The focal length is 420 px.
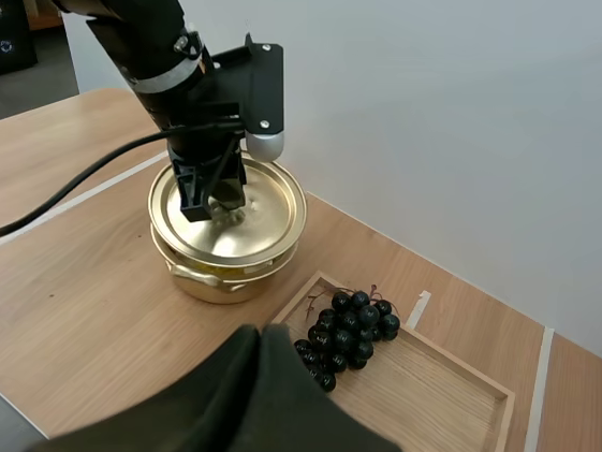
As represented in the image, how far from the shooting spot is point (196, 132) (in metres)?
0.339

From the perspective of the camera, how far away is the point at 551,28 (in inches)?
15.00

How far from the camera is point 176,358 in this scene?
1.397 ft

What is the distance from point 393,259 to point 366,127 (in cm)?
18.8

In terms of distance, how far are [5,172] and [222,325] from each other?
14.92 inches

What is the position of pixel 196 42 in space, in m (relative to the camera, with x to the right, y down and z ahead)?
(-0.077, -0.136, 0.310)

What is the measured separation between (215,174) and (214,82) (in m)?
0.076

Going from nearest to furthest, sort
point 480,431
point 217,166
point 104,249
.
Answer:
point 217,166 < point 480,431 < point 104,249

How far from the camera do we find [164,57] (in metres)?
0.291

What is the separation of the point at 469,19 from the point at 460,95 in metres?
0.076

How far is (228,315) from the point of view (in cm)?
47.3

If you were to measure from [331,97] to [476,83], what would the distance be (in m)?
0.185

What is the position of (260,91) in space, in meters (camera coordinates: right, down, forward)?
(-0.033, -0.110, 0.341)

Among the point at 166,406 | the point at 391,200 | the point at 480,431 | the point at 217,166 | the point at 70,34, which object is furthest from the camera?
the point at 70,34

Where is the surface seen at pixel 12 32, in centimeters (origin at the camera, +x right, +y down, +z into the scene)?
(-133.8, -89.7, 195.3)

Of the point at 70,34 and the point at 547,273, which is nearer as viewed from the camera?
the point at 547,273

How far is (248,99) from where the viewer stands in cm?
33.5

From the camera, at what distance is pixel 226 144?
360 mm

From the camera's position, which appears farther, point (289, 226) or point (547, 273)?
point (547, 273)

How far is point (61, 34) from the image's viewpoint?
94.87 inches

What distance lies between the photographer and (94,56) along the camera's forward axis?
2.534 ft

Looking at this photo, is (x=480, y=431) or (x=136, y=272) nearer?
(x=480, y=431)

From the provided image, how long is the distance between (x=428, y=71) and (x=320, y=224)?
0.255 metres
